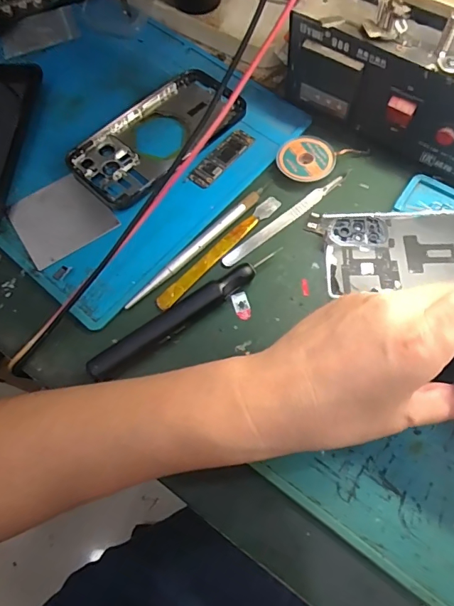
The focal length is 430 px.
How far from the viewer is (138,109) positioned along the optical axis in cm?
35.1

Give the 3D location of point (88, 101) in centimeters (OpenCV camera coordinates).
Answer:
(-11.9, -17.5, 36.9)

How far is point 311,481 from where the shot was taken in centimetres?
25.1

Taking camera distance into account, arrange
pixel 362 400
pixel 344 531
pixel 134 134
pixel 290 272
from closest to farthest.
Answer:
pixel 362 400, pixel 344 531, pixel 290 272, pixel 134 134

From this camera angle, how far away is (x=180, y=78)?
1.193ft

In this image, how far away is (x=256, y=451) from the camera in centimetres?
21.1

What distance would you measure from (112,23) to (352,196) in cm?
27.6

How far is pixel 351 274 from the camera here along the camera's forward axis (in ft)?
0.956

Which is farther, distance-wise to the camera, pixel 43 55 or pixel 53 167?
pixel 43 55

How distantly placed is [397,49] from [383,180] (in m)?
0.095

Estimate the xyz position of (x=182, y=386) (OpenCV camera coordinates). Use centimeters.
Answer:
(-2.2, 4.2, 22.3)

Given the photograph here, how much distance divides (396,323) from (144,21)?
0.366m

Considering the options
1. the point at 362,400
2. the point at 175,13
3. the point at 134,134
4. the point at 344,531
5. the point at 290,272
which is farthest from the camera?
the point at 175,13

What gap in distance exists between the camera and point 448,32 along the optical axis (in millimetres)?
244

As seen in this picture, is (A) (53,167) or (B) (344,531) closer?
(B) (344,531)

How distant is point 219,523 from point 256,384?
9.4 centimetres

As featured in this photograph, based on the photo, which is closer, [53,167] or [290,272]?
[290,272]

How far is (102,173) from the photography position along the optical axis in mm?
328

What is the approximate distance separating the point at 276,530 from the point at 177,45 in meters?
0.394

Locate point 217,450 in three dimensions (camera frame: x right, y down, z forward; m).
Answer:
(-0.004, 0.069, 0.208)

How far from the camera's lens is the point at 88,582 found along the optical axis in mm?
466

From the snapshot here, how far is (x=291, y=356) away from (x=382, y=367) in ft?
0.147

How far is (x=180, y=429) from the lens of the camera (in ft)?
0.687
